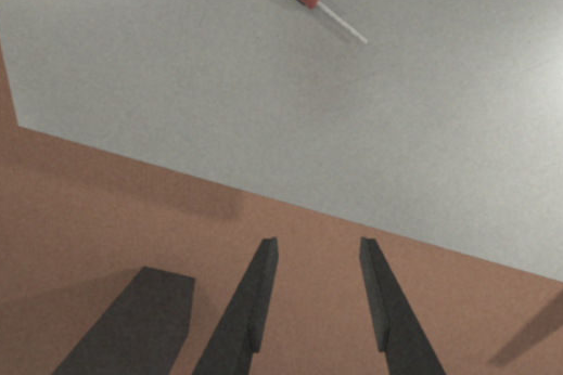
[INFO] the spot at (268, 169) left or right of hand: left
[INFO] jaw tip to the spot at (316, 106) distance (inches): 11.6
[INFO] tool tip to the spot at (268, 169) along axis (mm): 297
